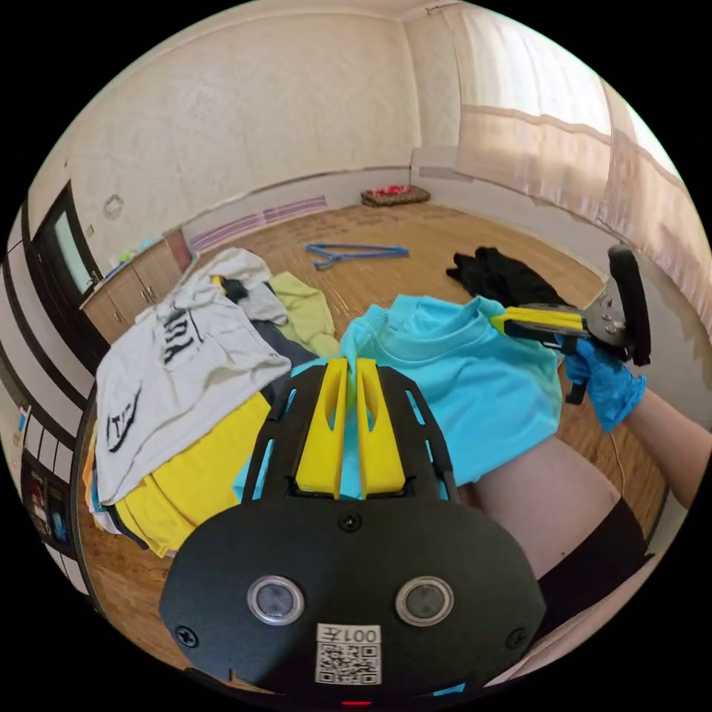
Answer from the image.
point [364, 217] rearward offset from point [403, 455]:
1.36 m.
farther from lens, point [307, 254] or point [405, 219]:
Point [405, 219].
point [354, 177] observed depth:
1.75 m.
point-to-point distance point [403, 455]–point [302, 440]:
0.04 m.
